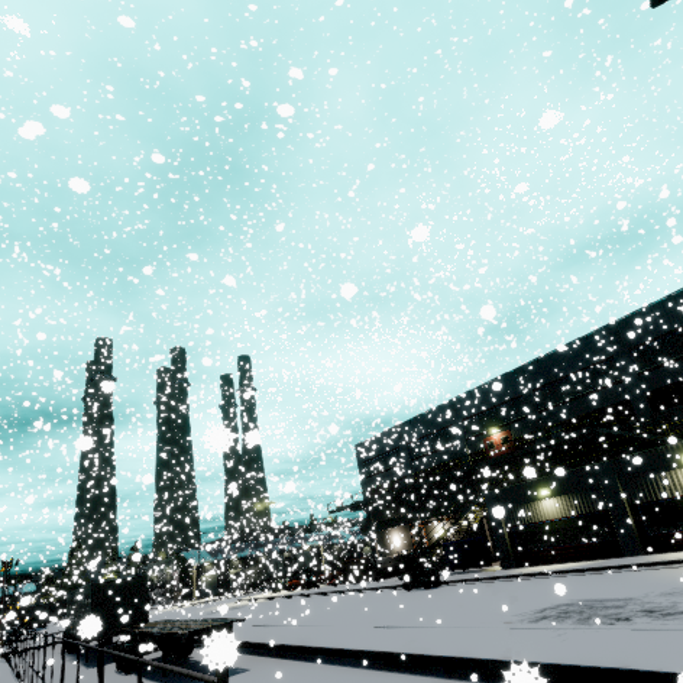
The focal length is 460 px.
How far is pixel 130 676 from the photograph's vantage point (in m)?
17.7

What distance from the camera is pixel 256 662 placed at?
15.7m

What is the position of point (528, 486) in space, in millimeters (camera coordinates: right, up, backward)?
(11775, -9252, -27249)

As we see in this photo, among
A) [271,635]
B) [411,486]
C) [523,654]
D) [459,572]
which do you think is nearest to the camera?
[523,654]

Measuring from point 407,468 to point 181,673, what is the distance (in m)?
46.6

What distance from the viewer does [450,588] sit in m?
25.1

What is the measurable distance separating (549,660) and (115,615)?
2359cm

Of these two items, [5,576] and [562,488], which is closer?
[562,488]

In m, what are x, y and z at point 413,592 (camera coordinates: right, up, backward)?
(4.46, -15.57, -26.64)

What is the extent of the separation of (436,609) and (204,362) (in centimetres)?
1749

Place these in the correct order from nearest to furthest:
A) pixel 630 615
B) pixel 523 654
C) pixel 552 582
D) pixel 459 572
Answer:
pixel 523 654 → pixel 630 615 → pixel 552 582 → pixel 459 572

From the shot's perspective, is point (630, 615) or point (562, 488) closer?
point (630, 615)

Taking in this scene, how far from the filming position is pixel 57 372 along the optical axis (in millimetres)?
10753

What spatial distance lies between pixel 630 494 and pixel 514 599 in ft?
33.0

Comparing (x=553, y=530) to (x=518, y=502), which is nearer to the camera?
(x=553, y=530)

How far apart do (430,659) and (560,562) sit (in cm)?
1896

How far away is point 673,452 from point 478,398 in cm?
2056

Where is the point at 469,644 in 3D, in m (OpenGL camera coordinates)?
(3.12, -7.41, -10.29)

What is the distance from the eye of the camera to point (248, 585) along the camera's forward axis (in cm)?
7359

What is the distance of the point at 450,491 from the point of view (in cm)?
4233

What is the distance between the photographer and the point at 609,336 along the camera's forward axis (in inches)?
1268

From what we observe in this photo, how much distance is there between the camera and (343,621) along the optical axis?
66.0 ft

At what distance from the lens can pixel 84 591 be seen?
26.0 metres
